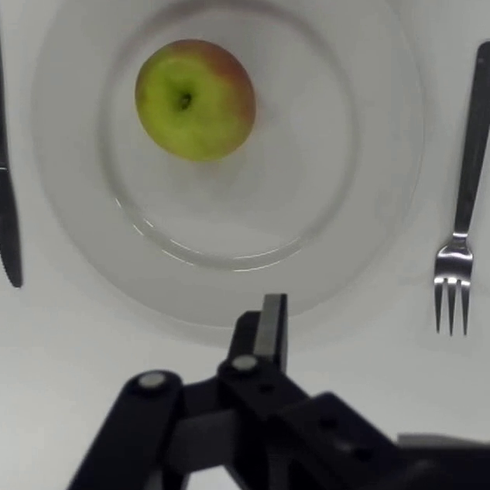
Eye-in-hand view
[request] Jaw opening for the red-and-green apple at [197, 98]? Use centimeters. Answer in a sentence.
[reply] The width across the red-and-green apple at [197, 98] works out to 6.9 cm.
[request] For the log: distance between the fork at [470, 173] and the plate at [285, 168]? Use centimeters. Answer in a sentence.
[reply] The 3D distance between the fork at [470, 173] and the plate at [285, 168] comes to 12.2 cm.
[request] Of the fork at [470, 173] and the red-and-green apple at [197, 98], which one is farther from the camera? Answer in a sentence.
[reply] For the red-and-green apple at [197, 98] versus the fork at [470, 173], the deeper object is the fork.
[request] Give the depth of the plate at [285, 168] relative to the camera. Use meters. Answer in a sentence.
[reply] The plate at [285, 168] is at a depth of 0.356 m.
